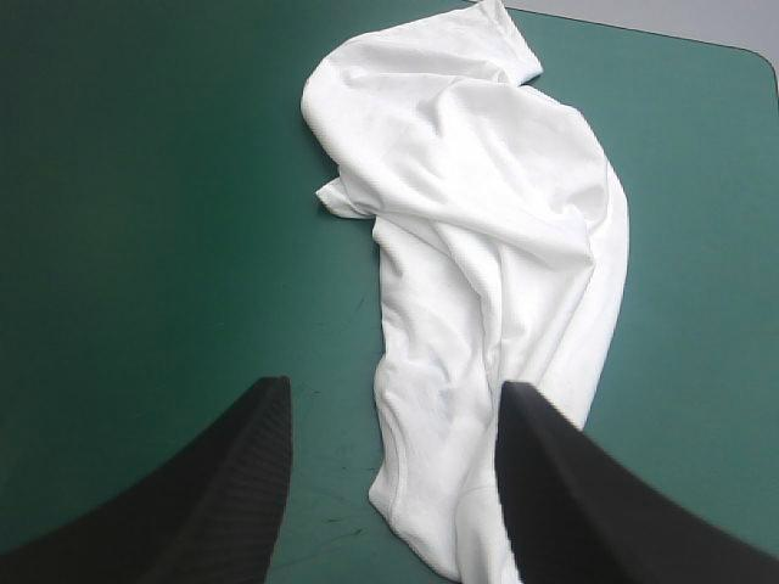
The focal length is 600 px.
**Question:** What is the lateral distance, with direction, from the gripper tips to the T-shirt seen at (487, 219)? I need it in centimeters.
**Answer:** right: 7.8 centimeters

**Question:** The T-shirt: how far in front of the fingers, along the direction the hand points? I need it in centimeters.
**Answer:** 36.4 centimeters

